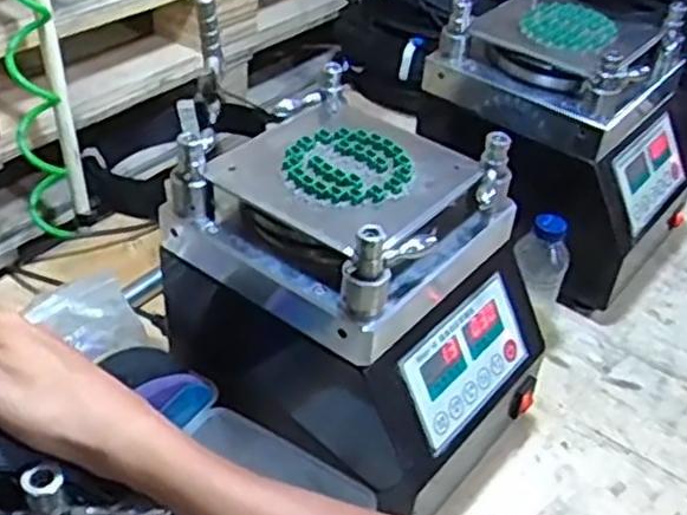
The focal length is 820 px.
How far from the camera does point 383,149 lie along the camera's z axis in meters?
0.688

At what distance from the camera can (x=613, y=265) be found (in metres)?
0.907

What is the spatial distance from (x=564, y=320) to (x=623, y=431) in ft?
0.547

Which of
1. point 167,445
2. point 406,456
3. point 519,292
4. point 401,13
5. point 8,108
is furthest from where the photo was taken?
point 401,13

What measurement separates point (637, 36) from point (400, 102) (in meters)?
0.410

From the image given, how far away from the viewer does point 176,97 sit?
3.973ft

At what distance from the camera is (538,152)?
88.8 centimetres

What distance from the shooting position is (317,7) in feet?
4.433

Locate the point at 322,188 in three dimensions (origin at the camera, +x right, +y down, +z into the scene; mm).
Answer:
(-16, -53, 637)

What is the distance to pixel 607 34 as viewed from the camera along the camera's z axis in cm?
90.1

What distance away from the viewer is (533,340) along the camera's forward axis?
0.752m

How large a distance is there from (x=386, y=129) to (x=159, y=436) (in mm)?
442

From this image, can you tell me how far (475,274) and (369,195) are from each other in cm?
14.1

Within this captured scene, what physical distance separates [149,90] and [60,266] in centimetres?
31.2

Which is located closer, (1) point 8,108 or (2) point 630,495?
(2) point 630,495

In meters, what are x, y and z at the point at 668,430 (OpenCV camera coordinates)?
(0.333, 0.177, 0.839)

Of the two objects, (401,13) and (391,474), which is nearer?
(391,474)

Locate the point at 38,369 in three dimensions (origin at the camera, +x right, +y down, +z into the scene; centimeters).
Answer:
(-14.9, 5.4, 40.2)

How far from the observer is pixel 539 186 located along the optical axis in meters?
0.918

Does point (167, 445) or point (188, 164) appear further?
point (188, 164)

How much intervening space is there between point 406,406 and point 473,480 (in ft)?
0.600

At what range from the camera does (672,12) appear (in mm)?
932

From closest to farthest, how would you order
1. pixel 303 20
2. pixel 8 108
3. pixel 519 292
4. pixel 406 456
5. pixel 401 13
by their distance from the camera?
pixel 406 456, pixel 519 292, pixel 8 108, pixel 401 13, pixel 303 20
